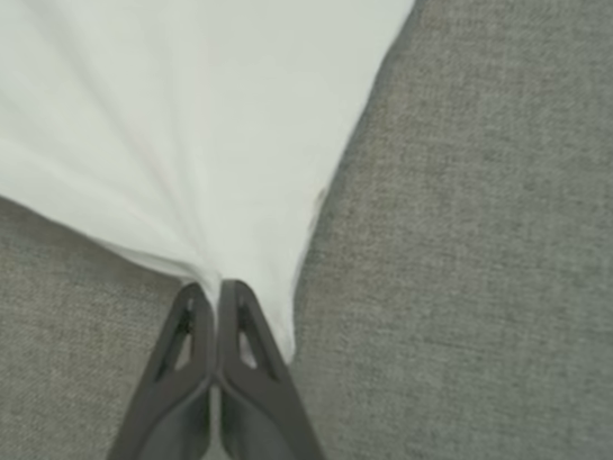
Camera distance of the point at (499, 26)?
about 13.5 cm
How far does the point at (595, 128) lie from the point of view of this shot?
about 12.8 cm
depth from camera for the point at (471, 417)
about 11.2 cm
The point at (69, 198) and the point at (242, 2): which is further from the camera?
the point at (242, 2)
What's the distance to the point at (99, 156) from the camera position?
about 11.7 cm
